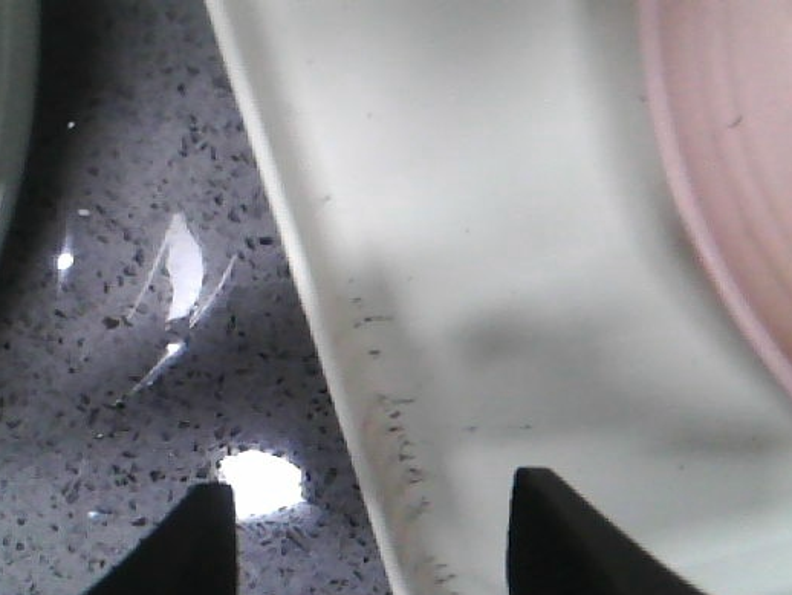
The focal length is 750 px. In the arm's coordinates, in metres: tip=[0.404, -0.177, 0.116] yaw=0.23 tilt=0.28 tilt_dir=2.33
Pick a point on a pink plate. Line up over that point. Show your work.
Pink plate: at (760, 87)
Where the gripper would land: (386, 469)
Error right in the image ≈ 0.063 m
Error up in the image ≈ 0.072 m
Image right, in the arm's axes = (cos(yaw), sin(yaw)) = (cos(0.23), sin(0.23)) = (0.974, 0.228)
Image up, in the arm's axes = (-sin(yaw), cos(yaw)) = (-0.228, 0.974)
Move = error right × image right + error up × image up = 0.063 × (0.974, 0.228) + 0.072 × (-0.228, 0.974) = (0.045, 0.084) m
Target = tip + move = (0.404, -0.177) + (0.045, 0.084) = (0.449, -0.093) m
Length of the move = √(0.045² + 0.084²) = 0.095 m
Lined up to begin with (within 0.02 m)? 0.095 ≥ 0.02, so no
